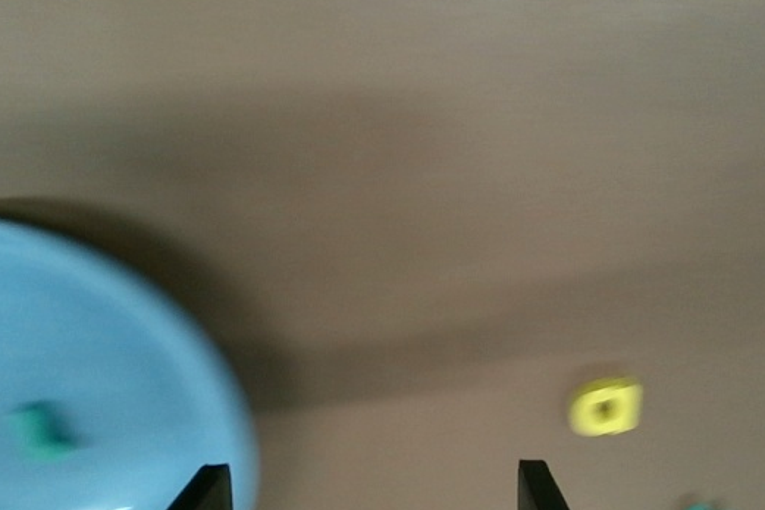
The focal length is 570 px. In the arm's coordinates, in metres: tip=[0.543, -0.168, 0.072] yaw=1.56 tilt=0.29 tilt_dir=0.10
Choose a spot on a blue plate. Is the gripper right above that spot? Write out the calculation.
Blue plate: at (87, 399)
Going straight down, the gripper lands at: (380, 343)
Gap right in the picture ≈ -0.125 m
Gap up in the picture ≈ -0.018 m
Picture right, in the arm's axes = (cos(yaw), sin(yaw)) = (cos(1.56), sin(1.56)) = (0.011, 1.000)
Picture up, in the arm's axes = (-sin(yaw), cos(yaw)) = (-1.000, 0.011)
Move = gap right × picture right + gap up × picture up = -0.125 × (0.011, 1.000) + (-0.018) × (-1.000, 0.011) = (0.017, -0.125) m
Target = tip + move = (0.543, -0.168) + (0.017, -0.125) = (0.560, -0.293) m
Length of the move = √(0.017² + (-0.125)²) = 0.126 m
Lined up (within 0.02 m)? 0.126 ≥ 0.02, so no
